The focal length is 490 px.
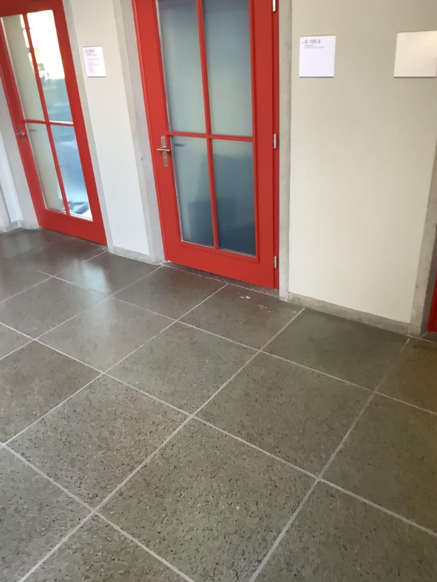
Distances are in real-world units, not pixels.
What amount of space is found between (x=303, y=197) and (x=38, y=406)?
2.03 meters

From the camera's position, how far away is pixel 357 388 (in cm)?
266

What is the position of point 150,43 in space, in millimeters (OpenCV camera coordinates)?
(-479, -1705, 3363)

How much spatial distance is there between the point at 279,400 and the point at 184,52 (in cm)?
329

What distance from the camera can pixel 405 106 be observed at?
8.36ft

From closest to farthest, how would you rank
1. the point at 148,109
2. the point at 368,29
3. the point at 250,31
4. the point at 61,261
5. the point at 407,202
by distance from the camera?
the point at 368,29, the point at 407,202, the point at 250,31, the point at 148,109, the point at 61,261

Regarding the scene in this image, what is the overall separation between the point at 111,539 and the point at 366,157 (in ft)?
7.64

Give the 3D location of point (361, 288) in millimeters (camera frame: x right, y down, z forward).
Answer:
(927, -4, 3160)

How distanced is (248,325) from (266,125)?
1316mm

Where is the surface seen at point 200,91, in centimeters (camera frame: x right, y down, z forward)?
(-17, -180, 440)

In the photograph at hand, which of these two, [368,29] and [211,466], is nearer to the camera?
[211,466]

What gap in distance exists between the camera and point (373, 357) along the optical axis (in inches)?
114

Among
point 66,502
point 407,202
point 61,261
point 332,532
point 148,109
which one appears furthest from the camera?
point 61,261

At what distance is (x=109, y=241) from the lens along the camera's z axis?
4.52 metres

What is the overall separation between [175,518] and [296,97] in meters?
2.34

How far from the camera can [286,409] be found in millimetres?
2566

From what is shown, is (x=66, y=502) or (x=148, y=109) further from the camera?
(x=148, y=109)

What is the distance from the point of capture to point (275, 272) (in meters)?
3.58

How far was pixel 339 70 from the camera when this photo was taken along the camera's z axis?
8.76ft

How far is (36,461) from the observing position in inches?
92.3

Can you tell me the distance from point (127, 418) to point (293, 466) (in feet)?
2.97

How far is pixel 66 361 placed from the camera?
3049 millimetres

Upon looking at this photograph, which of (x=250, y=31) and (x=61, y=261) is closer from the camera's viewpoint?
(x=250, y=31)
